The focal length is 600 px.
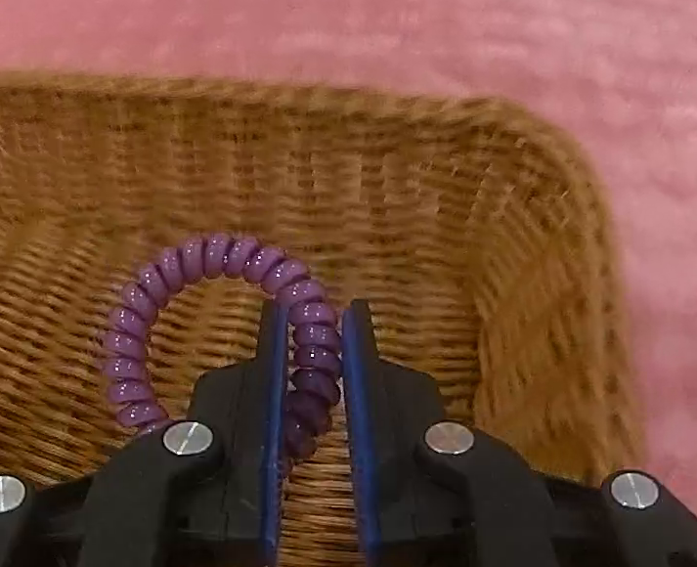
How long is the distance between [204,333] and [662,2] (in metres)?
0.363

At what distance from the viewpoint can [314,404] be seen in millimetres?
115

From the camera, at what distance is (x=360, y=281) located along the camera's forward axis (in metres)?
0.213

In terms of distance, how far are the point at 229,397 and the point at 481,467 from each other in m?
0.040

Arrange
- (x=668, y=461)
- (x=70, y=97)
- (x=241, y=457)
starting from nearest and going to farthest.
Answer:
1. (x=241, y=457)
2. (x=668, y=461)
3. (x=70, y=97)

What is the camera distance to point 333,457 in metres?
0.180

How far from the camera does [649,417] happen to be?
0.189 m

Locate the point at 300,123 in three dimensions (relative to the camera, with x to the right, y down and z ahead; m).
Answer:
(-0.016, -0.053, 0.194)

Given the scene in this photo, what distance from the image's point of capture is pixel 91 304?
0.206 meters

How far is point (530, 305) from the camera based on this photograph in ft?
0.574

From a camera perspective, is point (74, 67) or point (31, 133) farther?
point (74, 67)

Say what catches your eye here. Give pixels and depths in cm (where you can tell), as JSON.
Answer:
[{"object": "purple spiral bracelet", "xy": [212, 262]}, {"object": "brown wicker basket", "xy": [544, 247], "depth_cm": 17.5}]

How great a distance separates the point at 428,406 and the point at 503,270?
0.350ft

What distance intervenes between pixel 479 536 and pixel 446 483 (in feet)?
0.044

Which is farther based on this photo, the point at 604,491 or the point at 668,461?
the point at 668,461

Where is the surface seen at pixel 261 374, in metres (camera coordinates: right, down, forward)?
(-0.014, 0.015, 0.099)

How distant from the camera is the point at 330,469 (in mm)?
178

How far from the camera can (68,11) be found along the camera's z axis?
0.337 metres
